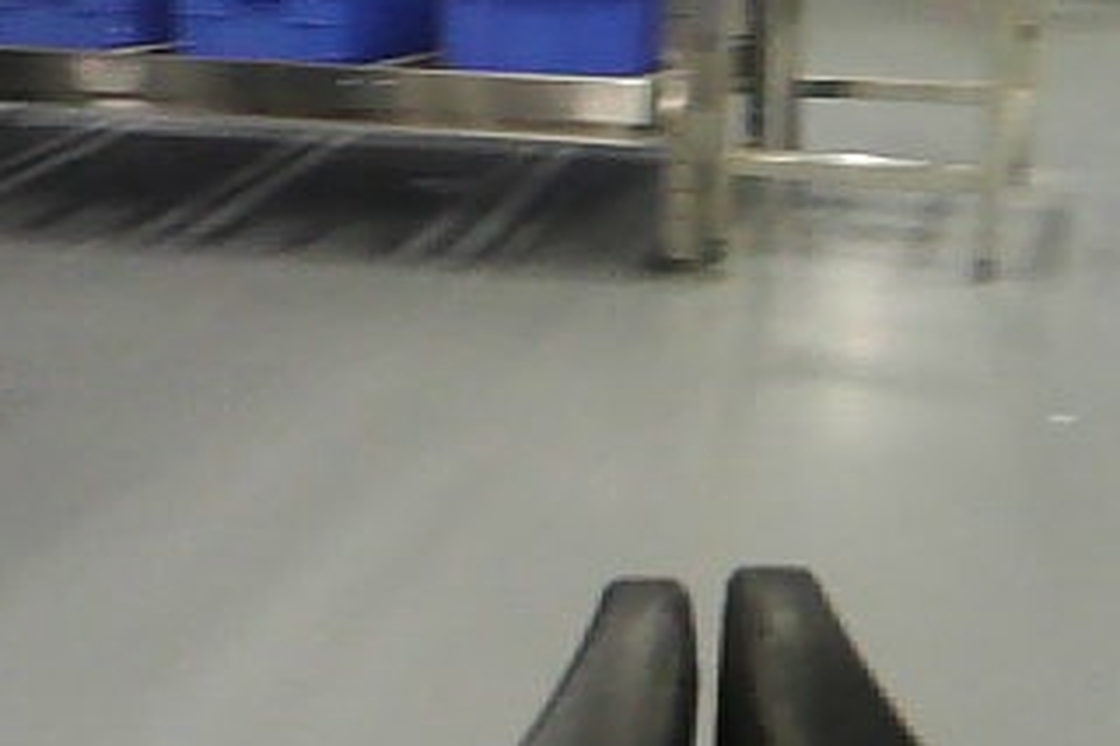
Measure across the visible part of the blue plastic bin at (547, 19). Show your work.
True span: about 35.2 cm
Edges: (442, 19), (663, 19)
Span in pixels = 663 - 442 = 221 px
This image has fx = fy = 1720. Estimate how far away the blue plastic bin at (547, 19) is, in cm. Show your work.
Distance from the camera = focal length * true span / span in pixels = 1720 * 35.2 / 221 = 274.0 cm
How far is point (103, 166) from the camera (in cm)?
346.4
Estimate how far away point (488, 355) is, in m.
2.572
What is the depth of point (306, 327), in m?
2.685
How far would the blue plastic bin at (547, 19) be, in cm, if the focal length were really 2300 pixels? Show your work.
Distance from the camera = focal length * true span / span in pixels = 2300 * 35.2 / 221 = 366.3 cm
